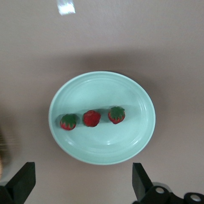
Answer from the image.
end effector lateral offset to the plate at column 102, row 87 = right 2.3 cm
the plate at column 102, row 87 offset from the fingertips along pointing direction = 14.2 cm
